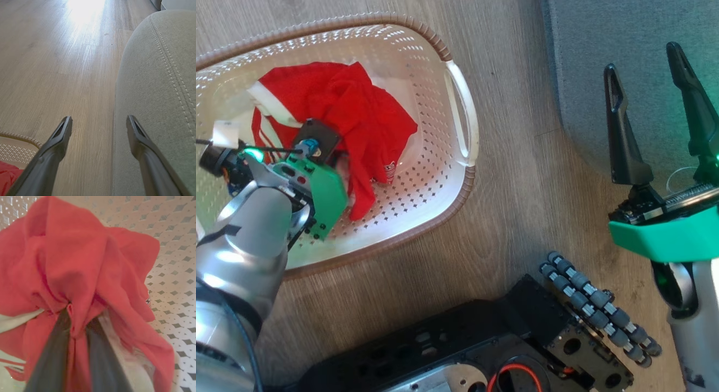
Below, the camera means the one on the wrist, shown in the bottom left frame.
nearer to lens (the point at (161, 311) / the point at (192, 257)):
The point at (192, 257).
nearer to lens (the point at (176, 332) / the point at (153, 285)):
The point at (176, 332).
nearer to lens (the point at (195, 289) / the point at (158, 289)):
The point at (195, 289).
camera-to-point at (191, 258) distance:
13 cm.
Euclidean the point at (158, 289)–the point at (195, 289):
4 cm.
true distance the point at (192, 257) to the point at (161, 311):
6 cm.
